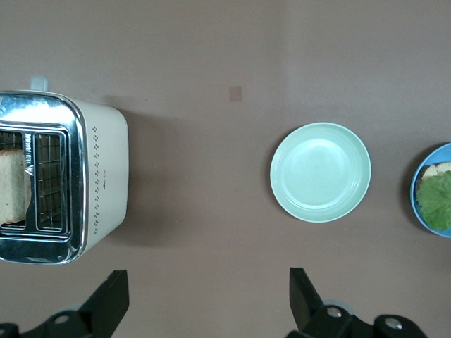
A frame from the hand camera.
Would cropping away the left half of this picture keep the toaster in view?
no
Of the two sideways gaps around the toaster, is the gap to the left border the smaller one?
yes
